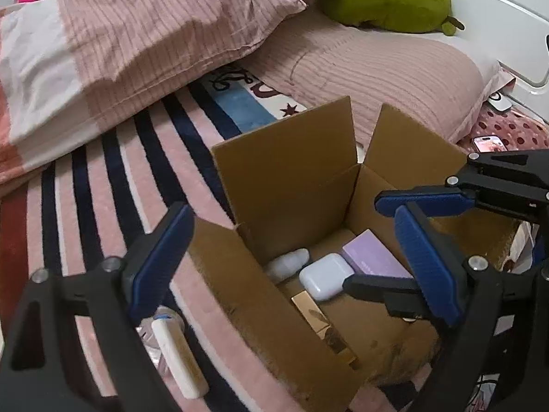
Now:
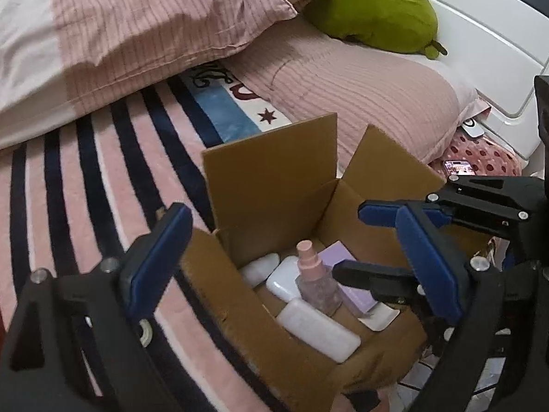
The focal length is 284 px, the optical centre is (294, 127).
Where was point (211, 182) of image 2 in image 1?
[225, 177]
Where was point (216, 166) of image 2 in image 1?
[228, 161]
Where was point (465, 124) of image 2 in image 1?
[491, 98]
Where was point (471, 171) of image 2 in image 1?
[501, 145]
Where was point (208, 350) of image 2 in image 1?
[238, 349]
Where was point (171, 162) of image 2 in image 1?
[196, 165]
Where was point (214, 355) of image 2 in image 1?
[244, 353]
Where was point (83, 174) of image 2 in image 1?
[111, 186]
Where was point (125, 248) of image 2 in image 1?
hidden
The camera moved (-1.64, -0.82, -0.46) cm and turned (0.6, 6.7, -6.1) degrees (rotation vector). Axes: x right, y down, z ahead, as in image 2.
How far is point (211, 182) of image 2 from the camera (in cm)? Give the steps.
Match in image 1: (225, 177)
Lens distortion: small
Without the rotation = (225, 177) rotated by (-0.6, -6.7, 6.1) degrees = (183, 172)
Parallax in x = 183 - 211 = -28 px
Pixels from centre = 183 - 294 = -111 px
Depth = (focal length * move right - pixels from centre * move ahead) / parallax = (284 * (-1.64) - (-111) * (-0.46)) / (-28) = (-465.76 - 51.06) / (-28) = -516.82 / (-28) = 18.5 cm
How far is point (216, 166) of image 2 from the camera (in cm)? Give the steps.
Match in image 1: (228, 161)
Lens distortion: small
Without the rotation = (228, 161) rotated by (-0.6, -6.7, 6.1) degrees = (188, 156)
Parallax in x = 188 - 216 = -28 px
Pixels from centre = 188 - 294 = -106 px
Depth = (focal length * move right - pixels from centre * move ahead) / parallax = (284 * (-1.64) - (-106) * (-0.46)) / (-28) = (-465.76 - 48.76) / (-28) = -514.52 / (-28) = 18.4 cm
